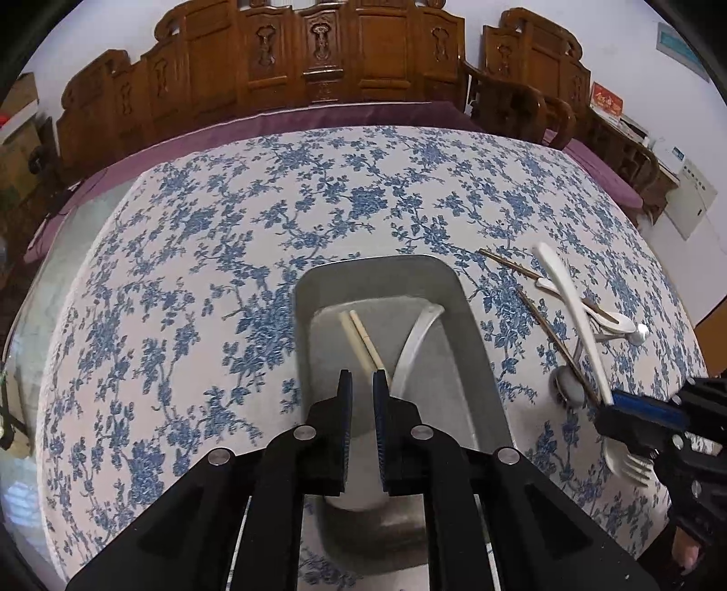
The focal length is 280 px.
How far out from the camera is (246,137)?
72.0 cm

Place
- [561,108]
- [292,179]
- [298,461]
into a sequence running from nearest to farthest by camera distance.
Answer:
[298,461] → [292,179] → [561,108]

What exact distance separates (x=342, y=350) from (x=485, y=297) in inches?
5.88

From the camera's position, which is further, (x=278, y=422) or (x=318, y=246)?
(x=318, y=246)

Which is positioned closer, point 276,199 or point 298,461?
point 298,461

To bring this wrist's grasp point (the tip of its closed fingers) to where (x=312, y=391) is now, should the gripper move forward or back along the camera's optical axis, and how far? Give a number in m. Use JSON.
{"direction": "forward", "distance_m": 0.073}

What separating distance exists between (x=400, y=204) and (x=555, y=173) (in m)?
0.40

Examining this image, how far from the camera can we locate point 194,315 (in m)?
0.24

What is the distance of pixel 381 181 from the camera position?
1.185 ft

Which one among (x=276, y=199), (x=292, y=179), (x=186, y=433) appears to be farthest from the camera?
(x=292, y=179)

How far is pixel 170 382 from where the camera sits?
0.20m

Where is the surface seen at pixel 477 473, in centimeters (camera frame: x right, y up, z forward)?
(3.4, -4.9, 6.8)

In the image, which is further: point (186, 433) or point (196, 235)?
point (196, 235)

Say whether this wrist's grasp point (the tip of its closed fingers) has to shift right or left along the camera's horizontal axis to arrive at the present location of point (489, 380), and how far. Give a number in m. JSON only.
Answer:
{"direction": "right", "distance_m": 0.085}

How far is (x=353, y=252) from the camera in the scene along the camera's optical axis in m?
0.29

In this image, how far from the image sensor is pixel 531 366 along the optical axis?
0.720 feet

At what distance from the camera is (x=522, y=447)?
0.596ft

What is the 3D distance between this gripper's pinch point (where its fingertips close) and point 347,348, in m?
0.10

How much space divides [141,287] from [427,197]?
0.39 m

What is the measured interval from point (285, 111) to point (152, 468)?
112.2 cm

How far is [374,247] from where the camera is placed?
0.29 m

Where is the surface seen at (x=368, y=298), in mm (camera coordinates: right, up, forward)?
(5, 9, 250)

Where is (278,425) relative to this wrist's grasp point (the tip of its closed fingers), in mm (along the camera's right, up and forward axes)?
(-64, -53, 62)

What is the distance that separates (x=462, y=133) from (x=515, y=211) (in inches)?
11.11

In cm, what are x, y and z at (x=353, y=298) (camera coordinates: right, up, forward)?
(-0.9, 1.0, 24.5)

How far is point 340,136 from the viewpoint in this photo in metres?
0.45

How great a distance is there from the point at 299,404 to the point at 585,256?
0.41 metres
